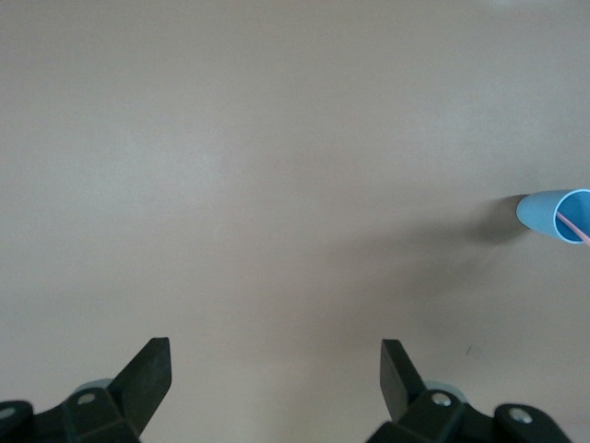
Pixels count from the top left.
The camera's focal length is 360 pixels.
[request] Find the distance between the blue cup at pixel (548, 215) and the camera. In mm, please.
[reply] 511 mm
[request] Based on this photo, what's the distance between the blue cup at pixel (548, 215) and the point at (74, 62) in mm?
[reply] 755 mm
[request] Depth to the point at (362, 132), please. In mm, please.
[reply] 581 mm
